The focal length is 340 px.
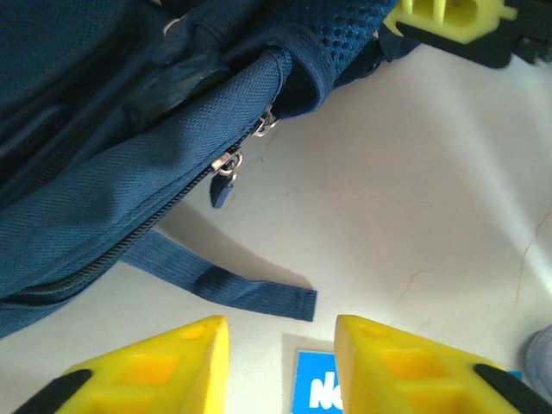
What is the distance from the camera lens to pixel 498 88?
336mm

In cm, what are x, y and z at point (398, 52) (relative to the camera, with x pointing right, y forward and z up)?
(9.2, 25.5, 11.7)

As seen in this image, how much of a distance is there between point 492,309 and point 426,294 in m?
0.065

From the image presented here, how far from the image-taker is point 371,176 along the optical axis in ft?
0.961

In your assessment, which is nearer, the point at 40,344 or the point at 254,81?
the point at 254,81

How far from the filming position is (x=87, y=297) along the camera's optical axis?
23.4 cm

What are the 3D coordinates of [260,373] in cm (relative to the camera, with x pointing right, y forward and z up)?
(-1.2, 24.7, -12.2)

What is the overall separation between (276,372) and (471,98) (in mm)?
307

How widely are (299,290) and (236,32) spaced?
0.191 metres

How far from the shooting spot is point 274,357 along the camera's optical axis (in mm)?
251

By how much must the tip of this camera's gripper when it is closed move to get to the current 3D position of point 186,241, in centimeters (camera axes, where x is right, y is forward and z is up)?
(-6.9, 16.0, 0.9)

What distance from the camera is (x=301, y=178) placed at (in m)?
0.280

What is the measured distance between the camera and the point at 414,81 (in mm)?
318

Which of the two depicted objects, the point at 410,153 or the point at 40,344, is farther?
the point at 410,153

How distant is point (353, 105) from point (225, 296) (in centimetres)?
19.5

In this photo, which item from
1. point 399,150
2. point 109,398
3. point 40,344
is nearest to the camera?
point 109,398

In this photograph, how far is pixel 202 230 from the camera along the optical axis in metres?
0.257

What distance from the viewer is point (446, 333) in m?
0.281

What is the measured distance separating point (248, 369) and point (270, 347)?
2.2 centimetres

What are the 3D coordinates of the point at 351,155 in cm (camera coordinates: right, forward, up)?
(6.5, 29.2, 4.4)

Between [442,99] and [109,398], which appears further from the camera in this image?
[442,99]

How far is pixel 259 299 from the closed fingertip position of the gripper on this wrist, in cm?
16.3

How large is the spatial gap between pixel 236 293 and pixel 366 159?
0.515 feet

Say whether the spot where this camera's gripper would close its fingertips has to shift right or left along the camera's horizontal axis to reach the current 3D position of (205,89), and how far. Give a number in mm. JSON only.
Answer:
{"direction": "left", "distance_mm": 25}

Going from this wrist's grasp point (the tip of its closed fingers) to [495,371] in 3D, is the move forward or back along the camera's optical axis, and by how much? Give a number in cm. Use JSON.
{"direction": "back", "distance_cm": 3.1}

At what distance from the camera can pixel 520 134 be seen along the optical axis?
33.3cm

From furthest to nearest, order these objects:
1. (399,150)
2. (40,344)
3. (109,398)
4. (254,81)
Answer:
(399,150) → (40,344) → (254,81) → (109,398)
